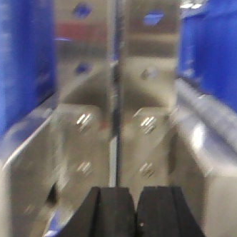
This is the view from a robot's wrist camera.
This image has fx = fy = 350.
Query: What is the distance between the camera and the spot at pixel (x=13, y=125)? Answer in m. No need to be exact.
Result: about 0.28 m
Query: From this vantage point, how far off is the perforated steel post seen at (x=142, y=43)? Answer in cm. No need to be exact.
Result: about 29 cm
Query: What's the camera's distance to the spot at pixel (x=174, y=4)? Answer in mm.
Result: about 273 mm
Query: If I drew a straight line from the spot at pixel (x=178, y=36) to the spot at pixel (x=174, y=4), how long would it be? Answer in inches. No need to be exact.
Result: about 1 in
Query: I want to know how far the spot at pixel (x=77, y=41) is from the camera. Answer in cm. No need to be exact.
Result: about 28 cm
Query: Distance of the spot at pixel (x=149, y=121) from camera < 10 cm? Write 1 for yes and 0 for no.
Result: 0
